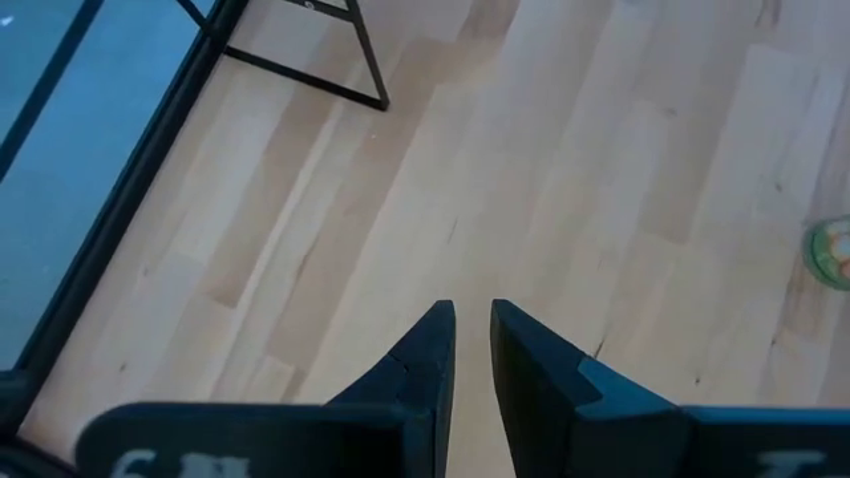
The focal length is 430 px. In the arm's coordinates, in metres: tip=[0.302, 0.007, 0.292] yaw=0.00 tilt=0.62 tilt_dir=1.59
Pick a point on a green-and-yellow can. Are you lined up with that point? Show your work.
Green-and-yellow can: pixel (828, 234)
Going straight down, the gripper lands at: (445, 351)
Offset right in the picture ≈ 0.332 m
Offset up in the picture ≈ 0.097 m
Picture right, in the arm's axes = (cos(yaw), sin(yaw)) = (cos(0.00), sin(0.00)) = (1.000, 0.000)
Picture up, in the arm's axes = (-sin(yaw), cos(yaw)) = (0.000, 1.000)
Move = offset right * picture right + offset up * picture up = 0.332 * (1.000, 0.000) + 0.097 * (0.000, 1.000) = (0.332, 0.097) m
Target = tip + move = (0.302, 0.007) + (0.332, 0.097) = (0.634, 0.104) m
Length of the move = sqrt(0.332^2 + 0.097^2) = 0.346 m
Lined up (within 0.02 m)? 0.346 >= 0.02, so no
